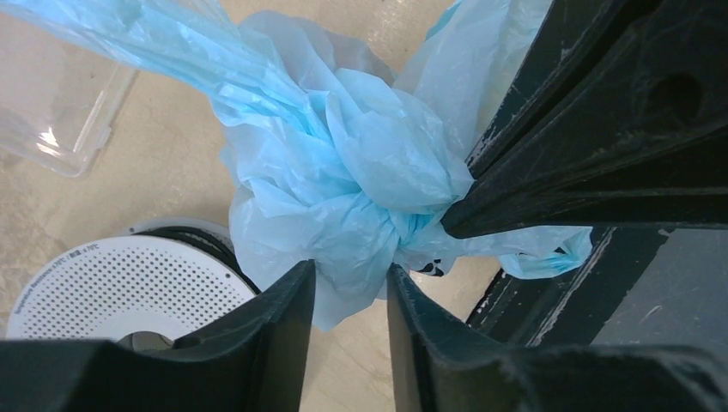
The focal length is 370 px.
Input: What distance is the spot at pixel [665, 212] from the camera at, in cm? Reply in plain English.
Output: The image puts the spot at pixel [665, 212] at a depth of 9.2 cm.
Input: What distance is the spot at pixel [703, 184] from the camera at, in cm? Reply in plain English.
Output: The image puts the spot at pixel [703, 184] at a depth of 7.2 cm.
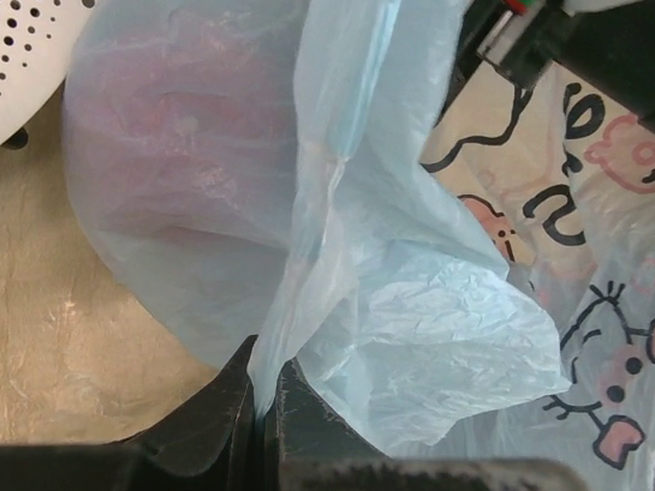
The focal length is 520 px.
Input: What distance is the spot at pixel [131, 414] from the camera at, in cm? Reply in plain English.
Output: The image puts the spot at pixel [131, 414] at a depth of 23.4 cm.
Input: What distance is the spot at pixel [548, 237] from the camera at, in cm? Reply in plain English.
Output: The image puts the spot at pixel [548, 237] at a depth of 23.4 cm.
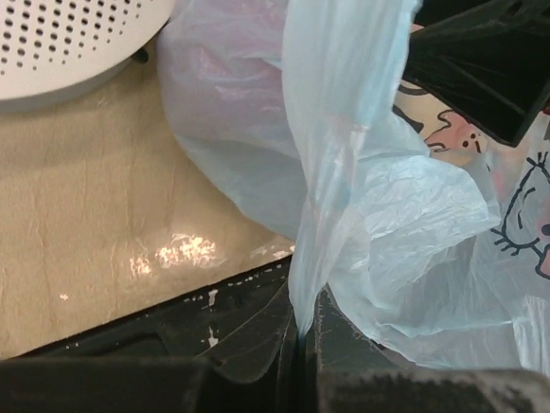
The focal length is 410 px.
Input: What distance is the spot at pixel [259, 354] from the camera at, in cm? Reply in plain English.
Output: The image puts the spot at pixel [259, 354] at a depth of 7.7 cm.
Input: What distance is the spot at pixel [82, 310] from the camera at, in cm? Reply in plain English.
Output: The image puts the spot at pixel [82, 310] at a depth of 25.0 cm.
